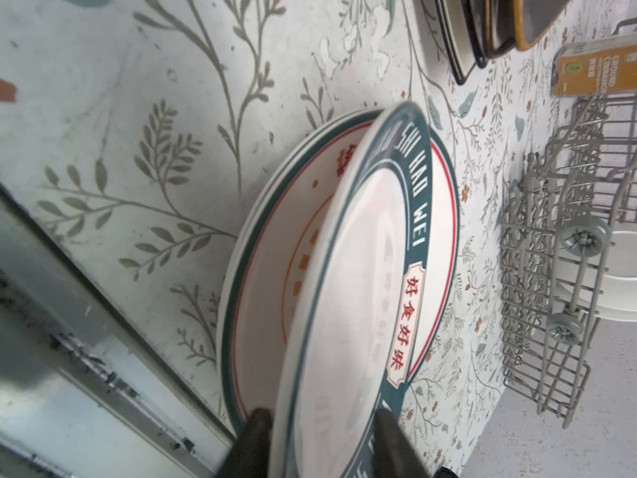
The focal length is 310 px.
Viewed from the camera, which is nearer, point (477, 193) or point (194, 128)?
point (194, 128)

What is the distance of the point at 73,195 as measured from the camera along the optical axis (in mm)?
94

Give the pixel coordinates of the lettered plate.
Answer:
(362,276)

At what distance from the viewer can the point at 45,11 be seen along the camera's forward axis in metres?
0.08

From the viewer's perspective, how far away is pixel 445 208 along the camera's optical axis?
19.2 cm

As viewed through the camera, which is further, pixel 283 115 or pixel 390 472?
pixel 283 115

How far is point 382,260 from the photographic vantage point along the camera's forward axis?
15.4 cm

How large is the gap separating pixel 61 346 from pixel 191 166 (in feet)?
0.23

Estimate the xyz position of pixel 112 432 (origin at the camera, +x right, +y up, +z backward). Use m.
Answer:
(-0.077, -0.068, -0.116)

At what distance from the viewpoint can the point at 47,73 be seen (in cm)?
8.5

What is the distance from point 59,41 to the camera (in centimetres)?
8.6

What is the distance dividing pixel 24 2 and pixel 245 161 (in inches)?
2.76

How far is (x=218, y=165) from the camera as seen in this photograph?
0.12 m

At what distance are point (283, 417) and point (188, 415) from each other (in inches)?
3.51

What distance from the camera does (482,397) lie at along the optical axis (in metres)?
0.46

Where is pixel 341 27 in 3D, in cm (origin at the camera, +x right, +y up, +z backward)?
(1.1, 9.0, -14.5)

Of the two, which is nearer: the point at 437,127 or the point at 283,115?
the point at 283,115

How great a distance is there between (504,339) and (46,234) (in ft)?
1.73
